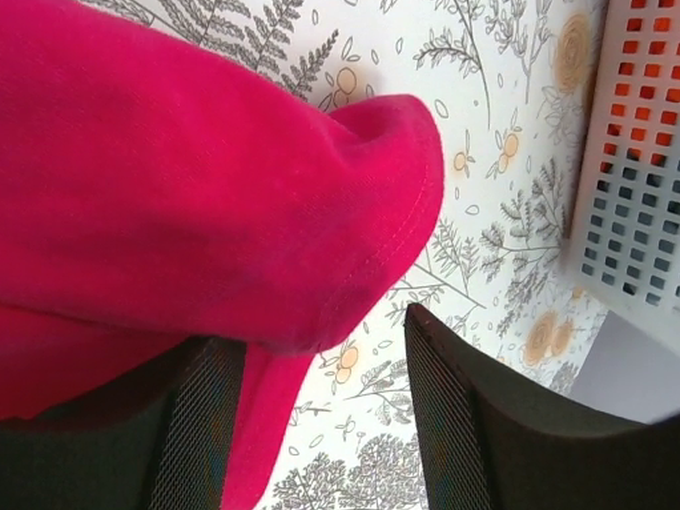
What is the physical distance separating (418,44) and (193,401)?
0.152 metres

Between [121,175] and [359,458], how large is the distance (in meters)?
0.187

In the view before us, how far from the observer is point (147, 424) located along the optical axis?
0.070 m

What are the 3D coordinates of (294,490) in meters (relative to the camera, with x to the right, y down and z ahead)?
(-0.019, 0.098, 0.217)

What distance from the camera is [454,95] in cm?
21.3

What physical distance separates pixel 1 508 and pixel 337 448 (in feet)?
0.646

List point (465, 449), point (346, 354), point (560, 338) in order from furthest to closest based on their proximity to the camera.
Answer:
point (560, 338) → point (346, 354) → point (465, 449)

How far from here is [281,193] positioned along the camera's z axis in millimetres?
123

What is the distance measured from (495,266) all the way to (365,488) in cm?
13.1

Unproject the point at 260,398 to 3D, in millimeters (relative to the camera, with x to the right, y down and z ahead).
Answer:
(-25, 45, 165)

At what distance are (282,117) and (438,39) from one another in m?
0.100

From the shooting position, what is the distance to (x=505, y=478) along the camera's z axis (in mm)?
63

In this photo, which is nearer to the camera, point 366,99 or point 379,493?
point 366,99

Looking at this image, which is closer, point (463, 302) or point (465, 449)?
point (465, 449)

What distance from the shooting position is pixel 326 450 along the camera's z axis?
0.224 meters

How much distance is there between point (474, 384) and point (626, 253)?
245 mm

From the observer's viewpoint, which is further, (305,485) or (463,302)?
(463,302)

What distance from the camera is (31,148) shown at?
9.6cm

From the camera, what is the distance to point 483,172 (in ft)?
0.803

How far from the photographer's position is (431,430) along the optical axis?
4.30 inches

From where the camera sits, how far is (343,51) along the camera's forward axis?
0.166m

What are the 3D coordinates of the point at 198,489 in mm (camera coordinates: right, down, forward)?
(-26, 43, 95)

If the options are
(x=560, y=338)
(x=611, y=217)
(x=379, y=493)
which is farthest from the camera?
(x=560, y=338)
